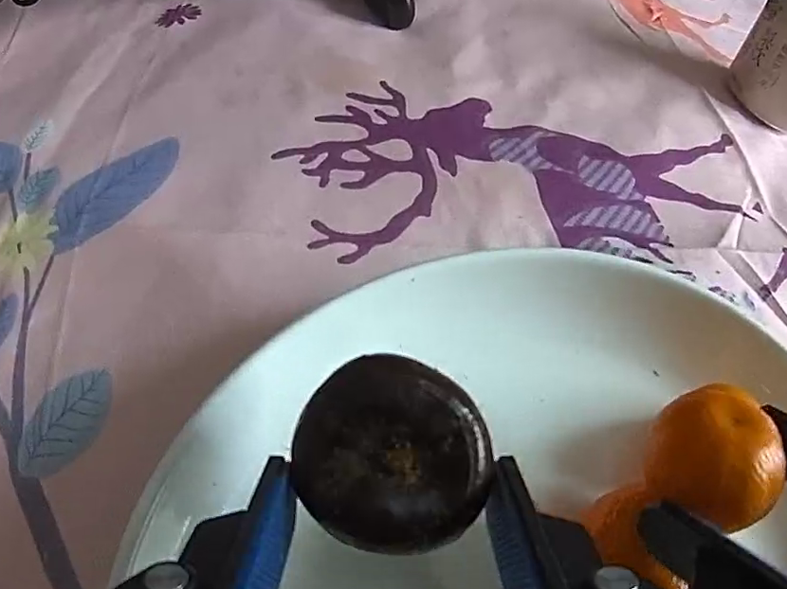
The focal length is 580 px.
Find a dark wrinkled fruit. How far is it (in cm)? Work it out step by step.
Pixel: (390, 445)
Endpoints: (302, 415), (484, 500)
Size in the image = √((484 - 302)² + (500 - 415)²) = 201 px
True size ≈ 4.0 cm
Depth = focal length · true size / size in the image = 580 · 4.0 / 201 = 11.5 cm
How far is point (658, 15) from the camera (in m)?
0.355
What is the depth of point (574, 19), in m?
0.329
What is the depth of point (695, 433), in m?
0.122
